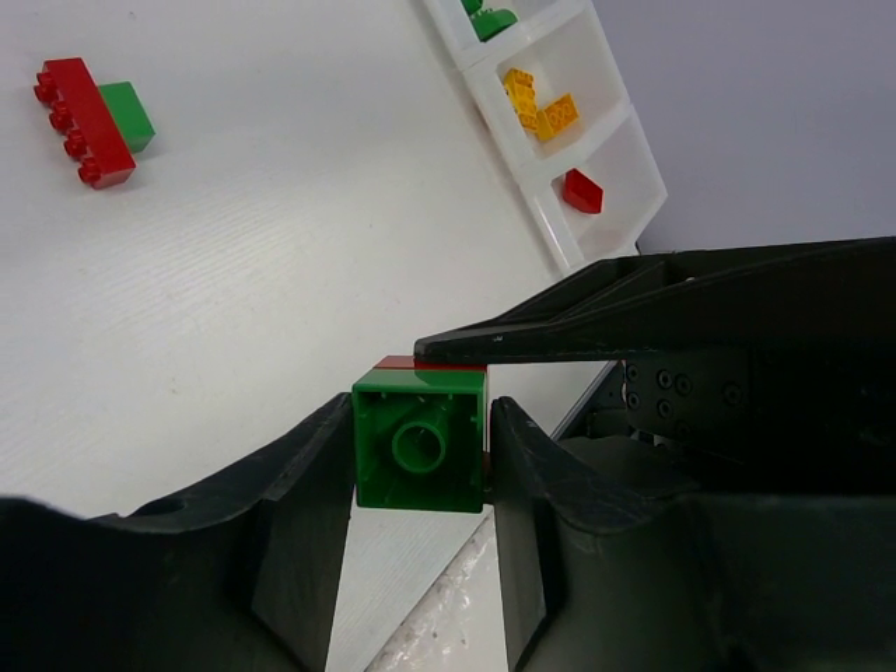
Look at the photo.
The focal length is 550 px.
- A caption banner slides in from one edge of the photo. From which edge, bottom or top, must it come to cover the lego at x=66, y=90 before the green brick at x=417, y=419?
- top
- If the gripper always grabs whichever remaining object is closest to the camera, would it grab the green brick at x=417, y=419 earlier than the lego at x=66, y=90?
- yes
- The lego at x=66, y=90 should sit in the middle of the final image. Adding canvas is not allowed, only trimming: which side, right or left?
- right
